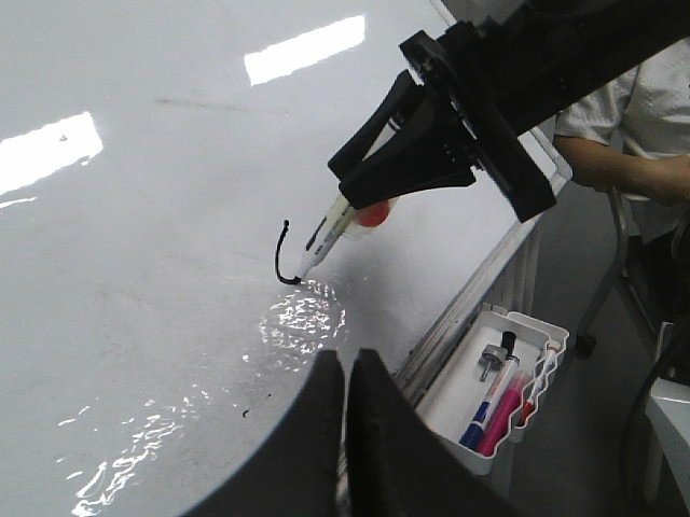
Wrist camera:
(1) How far from the white tray located at <544, 329> is the point at <511, 401>? I need it in mm.
Solution: 142 mm.
(2) distance the point at <258, 112> and the white shirt located at <636, 120>
I need it in mm.
Solution: 971 mm.
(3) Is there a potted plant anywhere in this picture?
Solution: No, there isn't.
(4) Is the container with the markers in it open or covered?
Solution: It is open at the top, so its contents can be seen.
(5) From the camera's point of view, is the white shirt located at <636, 120> or the white tray located at <544, 329> farther away?
Solution: The white shirt.
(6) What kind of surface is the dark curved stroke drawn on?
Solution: A glossy whiteboard
(7) Let me know the depth of the point at <590, 113>. I need it in mm.
Solution: 1163 mm.
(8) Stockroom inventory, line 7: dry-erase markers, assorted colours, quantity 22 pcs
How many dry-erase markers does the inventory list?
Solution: 22 pcs
